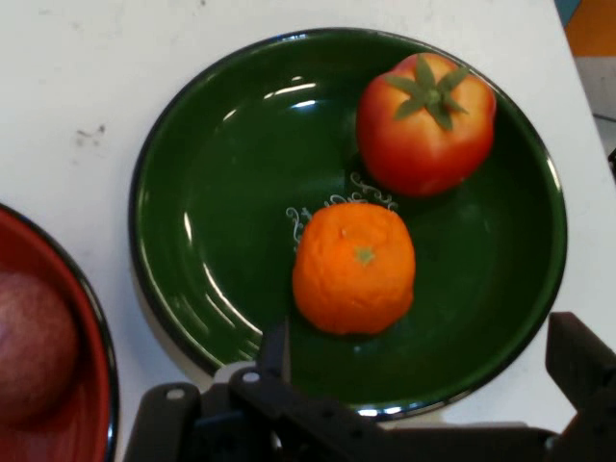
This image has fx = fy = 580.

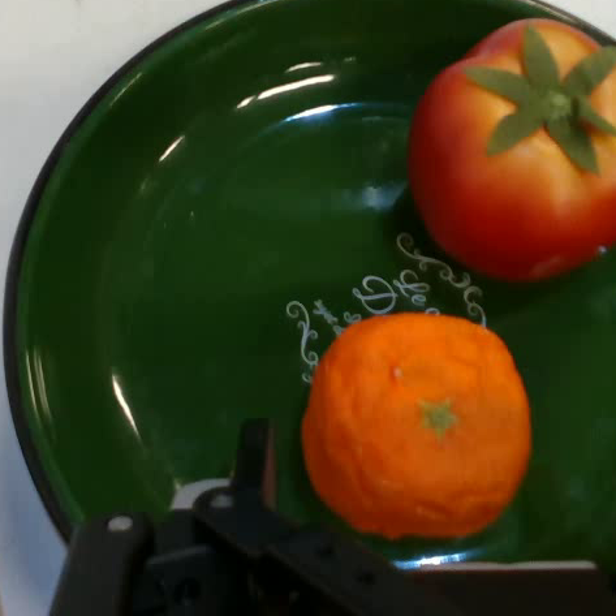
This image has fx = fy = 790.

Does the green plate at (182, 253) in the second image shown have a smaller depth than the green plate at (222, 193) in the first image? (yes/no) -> yes
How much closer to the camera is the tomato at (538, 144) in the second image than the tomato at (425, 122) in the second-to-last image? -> 3.1 inches
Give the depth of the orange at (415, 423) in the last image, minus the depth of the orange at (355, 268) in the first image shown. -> -2.8 inches
